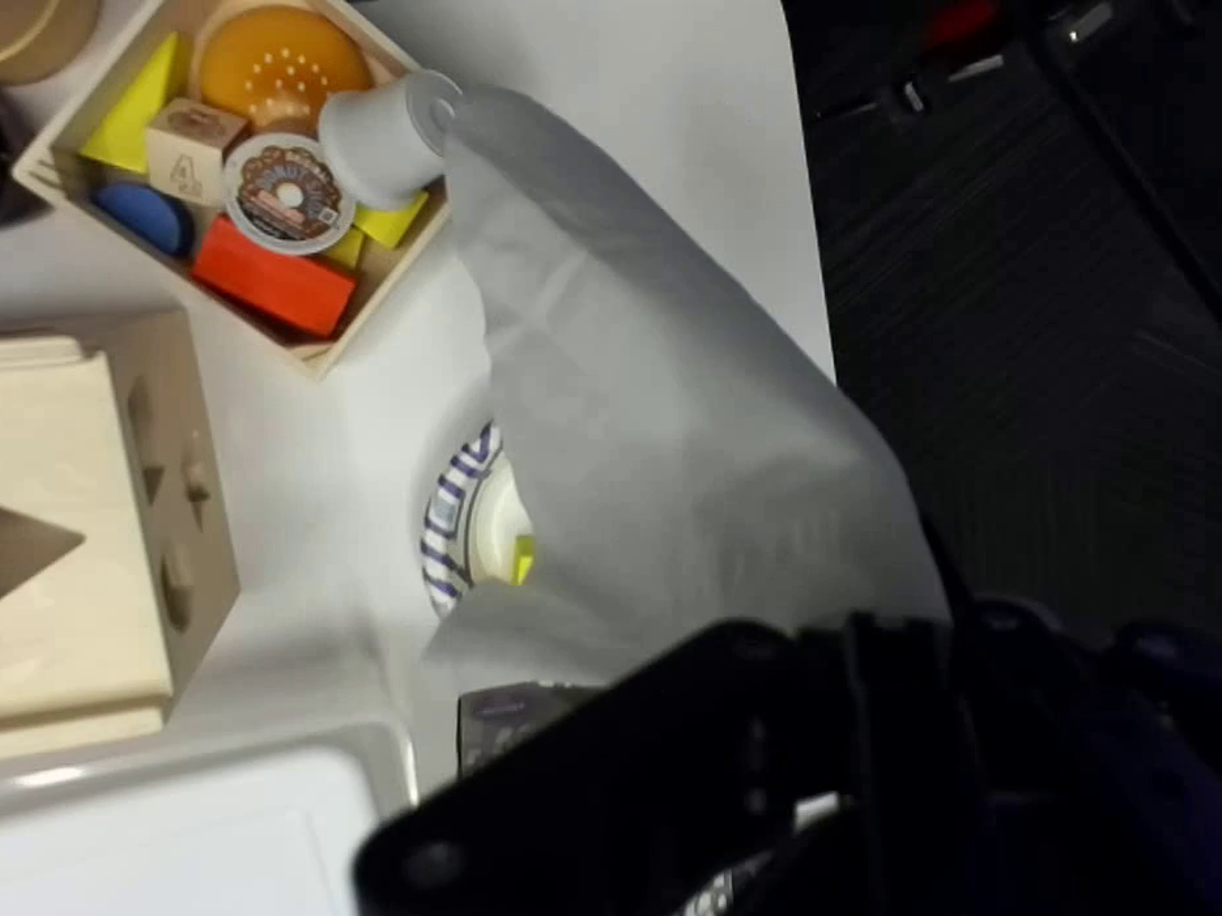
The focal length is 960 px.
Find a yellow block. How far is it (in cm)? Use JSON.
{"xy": [113, 145], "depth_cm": 38.9}
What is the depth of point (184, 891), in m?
0.374
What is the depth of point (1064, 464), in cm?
151.1
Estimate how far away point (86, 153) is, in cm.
38.6
